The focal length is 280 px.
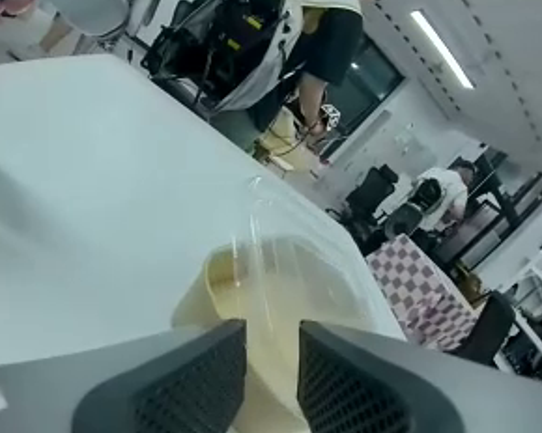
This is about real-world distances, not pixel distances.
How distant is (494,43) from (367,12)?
6.462 ft

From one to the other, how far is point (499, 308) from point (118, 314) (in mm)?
1635

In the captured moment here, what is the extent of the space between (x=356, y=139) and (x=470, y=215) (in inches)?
119.71

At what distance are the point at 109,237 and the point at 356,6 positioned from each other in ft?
3.11

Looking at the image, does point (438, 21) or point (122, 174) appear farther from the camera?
point (438, 21)

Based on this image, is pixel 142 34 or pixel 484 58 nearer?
pixel 484 58

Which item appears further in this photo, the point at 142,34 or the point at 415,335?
the point at 142,34

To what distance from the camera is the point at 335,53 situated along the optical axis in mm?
781

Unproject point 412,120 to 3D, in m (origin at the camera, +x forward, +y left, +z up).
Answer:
(3.994, -2.210, 1.481)

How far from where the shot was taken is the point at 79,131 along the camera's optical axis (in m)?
0.23

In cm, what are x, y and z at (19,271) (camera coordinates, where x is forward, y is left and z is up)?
(12.6, 13.7, -3.3)

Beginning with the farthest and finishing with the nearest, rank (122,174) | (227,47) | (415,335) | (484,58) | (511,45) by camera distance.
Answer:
(484,58) → (511,45) → (415,335) → (227,47) → (122,174)

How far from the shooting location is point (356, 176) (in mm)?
4249

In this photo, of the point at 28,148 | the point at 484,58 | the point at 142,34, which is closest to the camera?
the point at 28,148

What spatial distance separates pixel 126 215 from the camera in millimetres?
215

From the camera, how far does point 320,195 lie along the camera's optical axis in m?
4.32

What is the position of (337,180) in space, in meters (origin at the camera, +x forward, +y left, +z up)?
(4.284, -1.025, 0.558)

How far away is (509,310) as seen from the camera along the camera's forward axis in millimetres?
1064

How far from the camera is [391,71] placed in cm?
389.8

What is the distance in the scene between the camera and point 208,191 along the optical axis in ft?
1.11

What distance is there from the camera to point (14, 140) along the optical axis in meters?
0.17

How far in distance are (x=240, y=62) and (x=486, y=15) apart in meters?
2.86

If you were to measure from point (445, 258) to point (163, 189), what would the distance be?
6.34 metres
